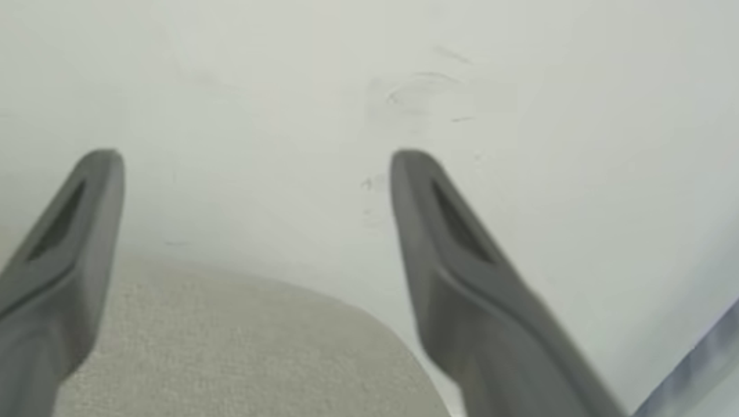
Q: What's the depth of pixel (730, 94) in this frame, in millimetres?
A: around 726 mm
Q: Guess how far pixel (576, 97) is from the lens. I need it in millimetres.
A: around 687 mm
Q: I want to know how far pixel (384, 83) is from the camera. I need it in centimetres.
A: around 62.7 cm
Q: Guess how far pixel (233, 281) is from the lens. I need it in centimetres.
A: around 49.8 cm
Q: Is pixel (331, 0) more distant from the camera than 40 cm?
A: yes
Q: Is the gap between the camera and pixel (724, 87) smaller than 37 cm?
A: no
